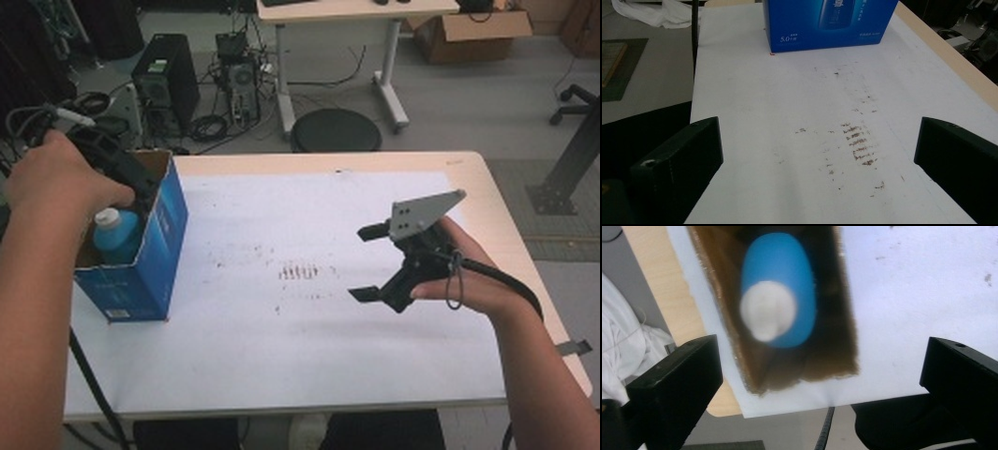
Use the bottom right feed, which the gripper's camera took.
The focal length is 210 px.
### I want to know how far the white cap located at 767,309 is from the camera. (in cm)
In camera coordinates, the white cap located at 767,309 has a depth of 11.9 cm.

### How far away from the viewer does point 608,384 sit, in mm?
In camera coordinates, point 608,384 has a depth of 1205 mm.

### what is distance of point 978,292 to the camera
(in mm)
Point 978,292 lies at roughly 283 mm from the camera.

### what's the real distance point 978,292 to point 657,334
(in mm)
The direct distance between point 978,292 and point 657,334 works out to 1283 mm.

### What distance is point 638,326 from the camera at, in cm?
In this image, the depth of point 638,326 is roughly 109.4 cm.

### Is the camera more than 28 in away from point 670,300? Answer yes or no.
no

